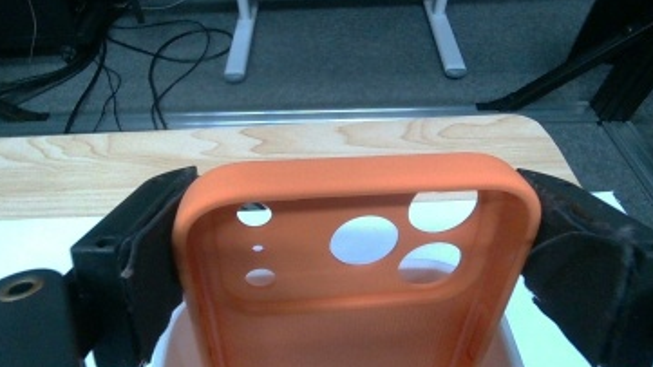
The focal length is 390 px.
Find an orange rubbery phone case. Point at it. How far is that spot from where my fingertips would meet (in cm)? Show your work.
Where the fingertips would meet: at (343, 193), depth: about 11.2 cm
Orange rubbery phone case: at (317, 317), depth: about 9.7 cm
Ahead = object depth - fingertip depth = 9.7 - 11.2 = -1.5 cm
Right of the fingertips: about -0.8 cm
Down from the fingertips: about 3.0 cm
Distance = sqrt(ahead^2 + right^2 + down^2) = sqrt((-1.5)^2 + (-0.8)^2 + 3.0^2) = 3.4 cm
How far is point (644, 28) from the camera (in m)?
0.976
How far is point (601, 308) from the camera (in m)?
0.068
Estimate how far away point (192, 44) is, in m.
1.500
